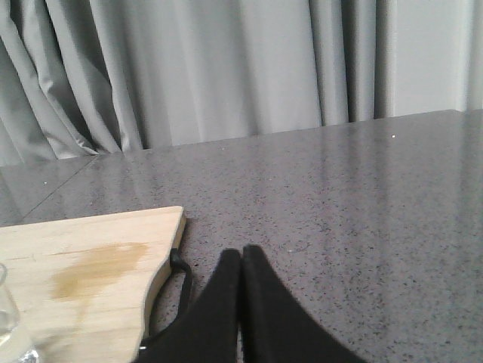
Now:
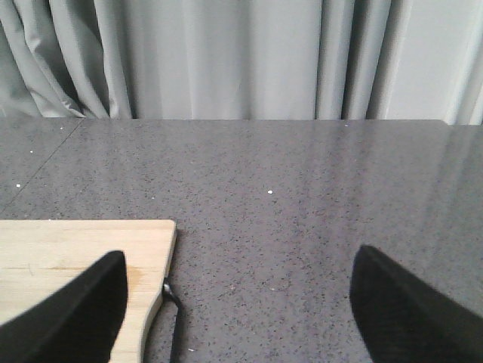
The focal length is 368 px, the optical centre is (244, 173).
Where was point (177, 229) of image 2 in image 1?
[187, 216]
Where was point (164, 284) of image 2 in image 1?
[172, 254]
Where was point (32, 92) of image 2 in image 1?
[48, 137]
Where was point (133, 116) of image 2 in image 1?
[144, 148]
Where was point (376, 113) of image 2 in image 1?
[383, 112]
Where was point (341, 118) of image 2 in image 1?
[349, 121]
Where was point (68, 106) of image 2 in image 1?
[81, 144]
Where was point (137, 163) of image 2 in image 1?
[147, 177]
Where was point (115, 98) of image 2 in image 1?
[126, 130]
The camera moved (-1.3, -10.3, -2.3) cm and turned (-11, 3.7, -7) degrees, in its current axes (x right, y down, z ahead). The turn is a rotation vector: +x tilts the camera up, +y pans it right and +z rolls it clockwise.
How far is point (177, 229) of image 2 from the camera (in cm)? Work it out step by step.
In image 1: (187, 216)
Lens distortion: small
With the camera's turn undone = (187, 216) rotated by (11, -3.7, 7) degrees = (162, 137)
Shift in y = 137 - 229 = -92 px
Pixels from centre = 137 - 173 = -36 px
Depth = (focal length * move down - pixels from centre * move ahead) / shift = (368 * (-10.3) - (-36) * (-2.3)) / (-92) = (-3790.4 - 82.8) / (-92) = -3873.2 / (-92) = 42.1 cm
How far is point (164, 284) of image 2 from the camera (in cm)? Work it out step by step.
In image 1: (172, 254)
Lens distortion: small
With the camera's turn undone = (172, 254) rotated by (11, -3.7, 7) degrees = (144, 172)
Shift in y = 172 - 284 = -112 px
Pixels from centre = 172 - 173 = -1 px
Depth = (focal length * move down - pixels from centre * move ahead) / shift = (368 * (-10.3) - (-1) * (-2.3)) / (-112) = (-3790.4 - 2.3) / (-112) = -3792.7 / (-112) = 33.9 cm
